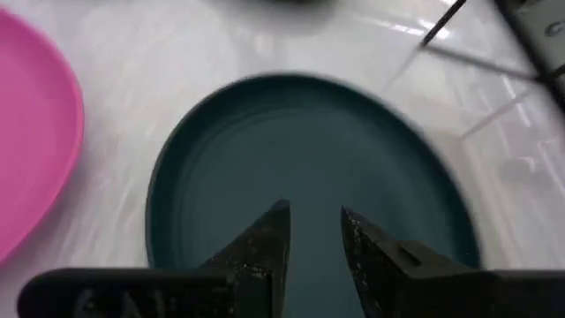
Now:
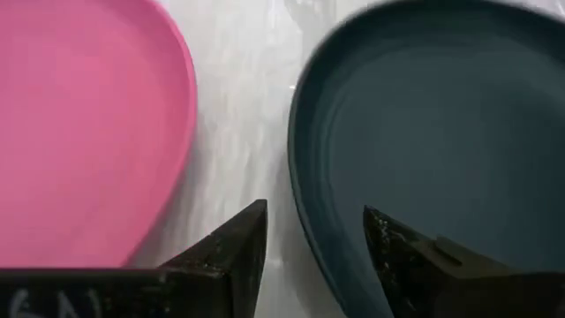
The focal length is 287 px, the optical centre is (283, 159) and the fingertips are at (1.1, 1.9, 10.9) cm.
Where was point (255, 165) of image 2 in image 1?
[133, 198]
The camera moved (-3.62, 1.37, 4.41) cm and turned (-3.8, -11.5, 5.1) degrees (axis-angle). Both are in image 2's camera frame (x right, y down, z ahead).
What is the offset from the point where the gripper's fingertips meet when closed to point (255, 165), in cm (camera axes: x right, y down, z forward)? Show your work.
In image 1: (133, 198)
Lens distortion: small
With the camera's turn undone = (133, 198) rotated by (3.8, 11.5, -5.1) degrees = (204, 186)
Disparity in x = 204 - 255 = -51 px
Pixels from centre = 204 - 283 = -79 px
Depth = (focal length * move right - pixels from centre * move ahead) / disparity = (287 * (-3.62) - (-79) * 4.41) / (-51) = (-1038.94 - (-348.39)) / (-51) = -690.55 / (-51) = 13.5 cm
Right of the camera = (x - centre x) * depth / focal length = (255 - 283) * 13.5 / 287 = -1.3 cm
Down from the camera = (y - centre y) * depth / focal length = (165 - 159) * 13.5 / 287 = 0.3 cm
From the fingertips = (right, down, depth) - fingertips = (-1.3, 0.3, 13.5) - (1.1, 1.9, 10.9) = (-2.4, -1.6, 2.6) cm
Would closing now pinch that exact spot? no
